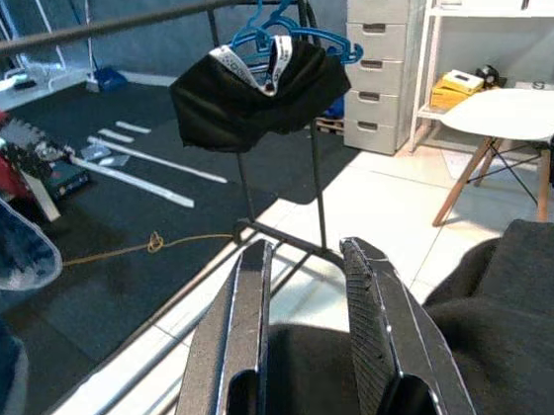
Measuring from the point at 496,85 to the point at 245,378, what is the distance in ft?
6.28

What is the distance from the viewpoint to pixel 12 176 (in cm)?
137.1

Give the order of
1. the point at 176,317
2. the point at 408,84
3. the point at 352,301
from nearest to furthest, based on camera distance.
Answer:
the point at 352,301, the point at 176,317, the point at 408,84

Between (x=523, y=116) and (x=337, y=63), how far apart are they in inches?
27.71

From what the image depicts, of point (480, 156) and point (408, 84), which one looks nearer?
point (480, 156)

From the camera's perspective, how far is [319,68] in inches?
31.48

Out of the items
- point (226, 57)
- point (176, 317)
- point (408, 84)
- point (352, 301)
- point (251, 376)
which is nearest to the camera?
point (251, 376)

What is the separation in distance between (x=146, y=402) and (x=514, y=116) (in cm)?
130.0

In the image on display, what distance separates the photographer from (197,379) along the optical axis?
0.229 ft

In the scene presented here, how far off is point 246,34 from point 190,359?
31.94 inches

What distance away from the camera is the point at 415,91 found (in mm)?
1827

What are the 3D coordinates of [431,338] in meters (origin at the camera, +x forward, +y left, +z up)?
(0.074, -0.029, -0.024)

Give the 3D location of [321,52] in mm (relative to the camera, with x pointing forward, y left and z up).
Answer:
(794, -89, 311)

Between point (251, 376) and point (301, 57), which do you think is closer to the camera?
point (251, 376)

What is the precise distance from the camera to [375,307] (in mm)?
83

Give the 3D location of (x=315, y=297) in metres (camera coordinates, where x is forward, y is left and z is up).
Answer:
(1.240, -0.118, -0.278)

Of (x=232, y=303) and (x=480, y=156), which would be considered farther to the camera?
(x=480, y=156)

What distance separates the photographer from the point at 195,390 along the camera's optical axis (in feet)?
0.23

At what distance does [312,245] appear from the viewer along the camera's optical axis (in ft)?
4.02

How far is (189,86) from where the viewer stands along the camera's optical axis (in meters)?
0.83

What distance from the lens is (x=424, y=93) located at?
1821 mm

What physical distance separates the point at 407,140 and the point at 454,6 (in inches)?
26.00

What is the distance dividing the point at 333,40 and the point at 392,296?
0.83 meters
